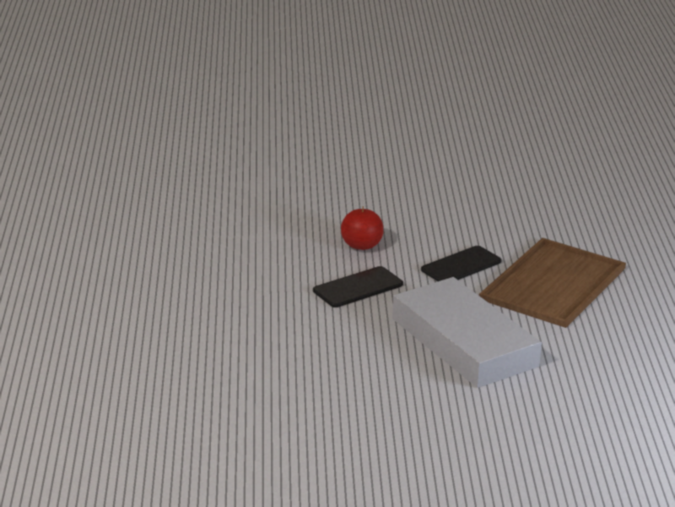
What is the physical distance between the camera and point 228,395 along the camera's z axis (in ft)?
8.44

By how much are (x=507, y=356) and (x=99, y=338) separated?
2.171 ft

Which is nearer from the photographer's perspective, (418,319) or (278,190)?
(418,319)

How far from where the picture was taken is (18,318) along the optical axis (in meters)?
2.76

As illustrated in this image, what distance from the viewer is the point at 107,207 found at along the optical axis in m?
3.11

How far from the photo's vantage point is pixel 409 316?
273.0cm

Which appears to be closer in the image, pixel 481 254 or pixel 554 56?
pixel 481 254

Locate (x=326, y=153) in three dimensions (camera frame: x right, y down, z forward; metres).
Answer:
(-0.023, -0.201, 3.338)

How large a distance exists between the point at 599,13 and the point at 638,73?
381 mm

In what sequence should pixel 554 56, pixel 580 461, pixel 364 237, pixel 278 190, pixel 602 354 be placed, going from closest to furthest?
pixel 580 461
pixel 602 354
pixel 364 237
pixel 278 190
pixel 554 56

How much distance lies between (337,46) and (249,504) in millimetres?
1724

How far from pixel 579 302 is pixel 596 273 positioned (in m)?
0.11

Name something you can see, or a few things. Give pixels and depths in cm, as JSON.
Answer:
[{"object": "phone", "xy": [358, 286], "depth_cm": 285.7}, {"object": "box", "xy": [467, 331], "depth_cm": 266.3}]

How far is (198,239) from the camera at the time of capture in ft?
9.88

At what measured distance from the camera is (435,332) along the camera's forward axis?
2672mm

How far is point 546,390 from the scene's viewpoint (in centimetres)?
260.3

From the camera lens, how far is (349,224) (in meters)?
2.95

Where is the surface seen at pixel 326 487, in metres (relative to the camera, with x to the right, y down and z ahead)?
(-0.016, 0.334, 2.372)
